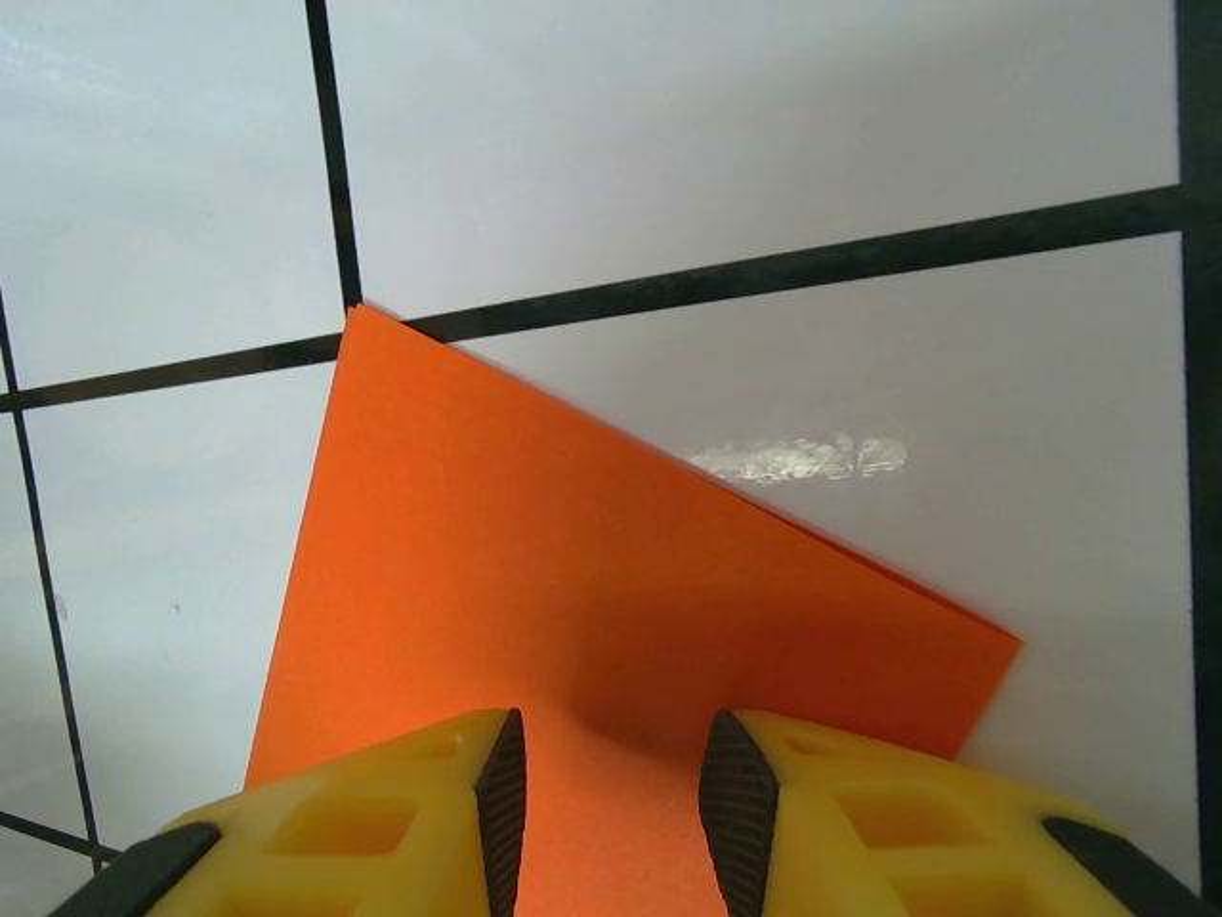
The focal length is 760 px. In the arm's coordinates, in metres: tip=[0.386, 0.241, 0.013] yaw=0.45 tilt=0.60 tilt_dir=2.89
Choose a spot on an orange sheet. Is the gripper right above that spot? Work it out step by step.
Orange sheet: at (503, 553)
Spot straight below the gripper: (642, 731)
Error right in the picture ≈ -0.020 m
Error up in the picture ≈ 0.022 m
Picture right, in the arm's axes = (cos(yaw), sin(yaw)) = (cos(0.45), sin(0.45)) = (0.900, 0.435)
Picture up, in the arm's axes = (-sin(yaw), cos(yaw)) = (-0.435, 0.900)
Move = error right × picture right + error up × picture up = -0.020 × (0.900, 0.435) + 0.022 × (-0.435, 0.900) = (-0.028, 0.011) m
Goal = tip + move = (0.386, 0.241) + (-0.028, 0.011) = (0.358, 0.252) m
Distance to move = √((-0.028)² + 0.011²) = 0.030 m
Lined up (within 0.02 m)? 0.030 ≥ 0.02, so no
